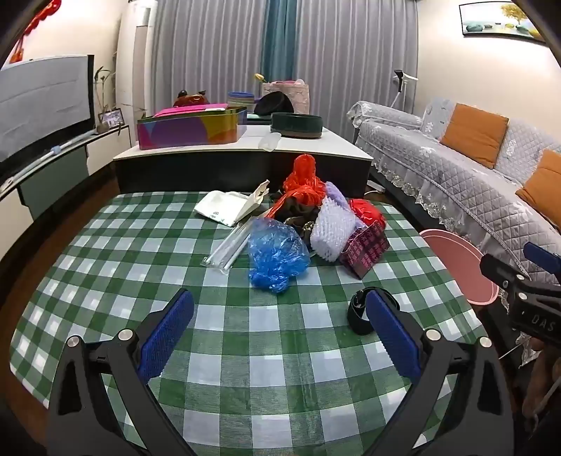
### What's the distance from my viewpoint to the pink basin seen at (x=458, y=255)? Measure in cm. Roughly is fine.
about 43 centimeters

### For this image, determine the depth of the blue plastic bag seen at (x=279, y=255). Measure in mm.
about 248 millimeters

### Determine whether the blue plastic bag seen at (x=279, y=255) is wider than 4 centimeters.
yes

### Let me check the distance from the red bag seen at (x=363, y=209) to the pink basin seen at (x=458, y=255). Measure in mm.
about 364 millimeters

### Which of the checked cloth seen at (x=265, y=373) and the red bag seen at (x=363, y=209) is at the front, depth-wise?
the checked cloth

